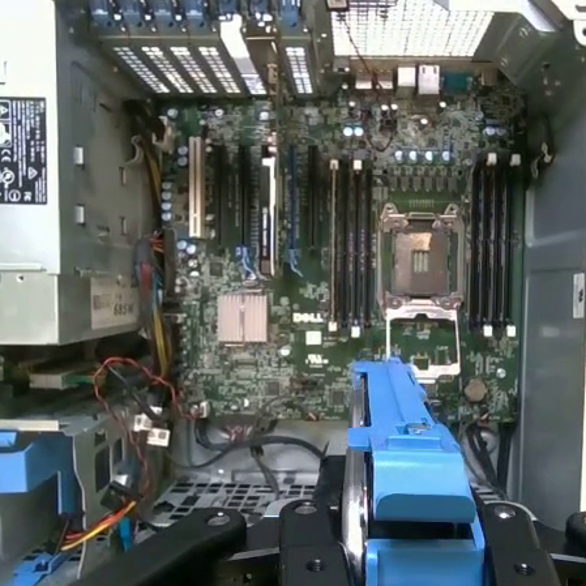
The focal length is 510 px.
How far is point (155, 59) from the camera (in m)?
0.374
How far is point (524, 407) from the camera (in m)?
0.457
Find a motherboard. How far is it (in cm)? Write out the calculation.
Location: (343, 229)
Edges: (342, 90), (342, 418)
Size in pixels = 418 − 90 = 328 px
Physical size ≈ 29.2 cm
Distance = focal length × physical size ÷ size in pixels = 510 × 29.2 ÷ 328 = 45.4 cm
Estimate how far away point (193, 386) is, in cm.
46.4
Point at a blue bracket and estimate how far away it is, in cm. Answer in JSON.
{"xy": [18, 470], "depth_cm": 33.0}
